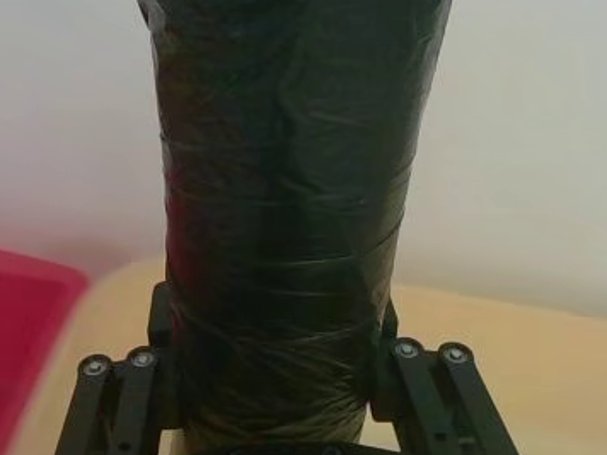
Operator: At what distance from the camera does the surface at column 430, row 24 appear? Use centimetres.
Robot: Somewhere near 10.0 cm.
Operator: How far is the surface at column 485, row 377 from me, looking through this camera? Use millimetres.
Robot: Around 326 mm.
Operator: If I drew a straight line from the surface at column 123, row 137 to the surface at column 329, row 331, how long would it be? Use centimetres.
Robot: I'd say 20.1 cm.
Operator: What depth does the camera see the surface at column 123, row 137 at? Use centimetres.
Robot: I'd say 30.0 cm.
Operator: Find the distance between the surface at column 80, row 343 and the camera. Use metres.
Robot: I'd estimate 0.246 m.
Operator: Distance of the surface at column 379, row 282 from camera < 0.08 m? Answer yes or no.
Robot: No.
